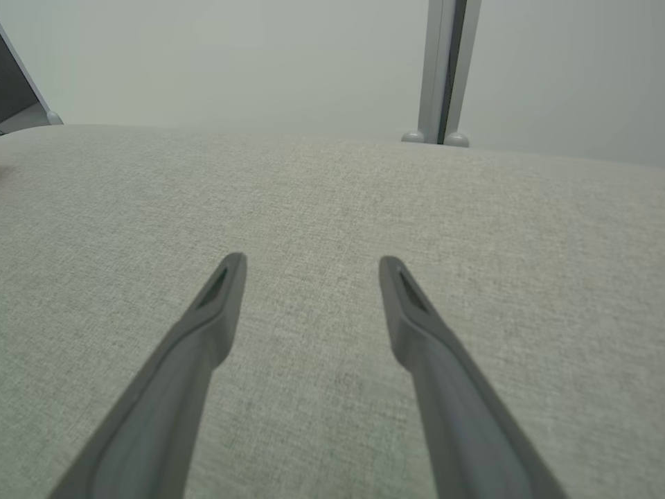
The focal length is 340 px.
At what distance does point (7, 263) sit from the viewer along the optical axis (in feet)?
0.70

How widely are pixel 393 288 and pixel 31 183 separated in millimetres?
372

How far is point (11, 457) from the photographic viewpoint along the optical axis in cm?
12.7

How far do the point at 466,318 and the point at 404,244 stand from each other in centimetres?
5.5

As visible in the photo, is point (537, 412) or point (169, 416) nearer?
point (169, 416)

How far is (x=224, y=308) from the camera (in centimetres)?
8.3

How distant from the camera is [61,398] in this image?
143 millimetres

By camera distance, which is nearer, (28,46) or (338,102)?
(338,102)

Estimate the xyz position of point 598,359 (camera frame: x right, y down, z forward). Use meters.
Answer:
(0.109, 0.045, 0.141)

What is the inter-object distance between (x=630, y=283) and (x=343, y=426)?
15.6 cm

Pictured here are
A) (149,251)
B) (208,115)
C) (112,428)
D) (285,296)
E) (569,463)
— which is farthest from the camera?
(208,115)

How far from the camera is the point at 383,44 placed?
50.8 cm

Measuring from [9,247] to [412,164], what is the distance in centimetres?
30.8

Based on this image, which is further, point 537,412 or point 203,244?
point 203,244

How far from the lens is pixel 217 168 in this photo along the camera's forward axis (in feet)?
0.94

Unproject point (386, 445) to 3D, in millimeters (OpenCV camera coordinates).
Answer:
(20, 71, 123)

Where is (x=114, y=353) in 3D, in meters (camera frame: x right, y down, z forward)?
(-0.104, 0.050, 0.157)

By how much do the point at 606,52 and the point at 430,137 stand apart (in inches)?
9.71

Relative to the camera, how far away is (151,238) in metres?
0.22

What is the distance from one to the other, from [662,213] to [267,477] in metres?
0.27

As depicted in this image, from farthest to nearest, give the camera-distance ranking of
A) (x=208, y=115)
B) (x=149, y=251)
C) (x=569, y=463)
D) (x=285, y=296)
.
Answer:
(x=208, y=115) → (x=149, y=251) → (x=285, y=296) → (x=569, y=463)

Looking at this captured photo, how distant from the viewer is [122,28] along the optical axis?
2.077 ft

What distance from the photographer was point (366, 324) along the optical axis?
0.16 metres
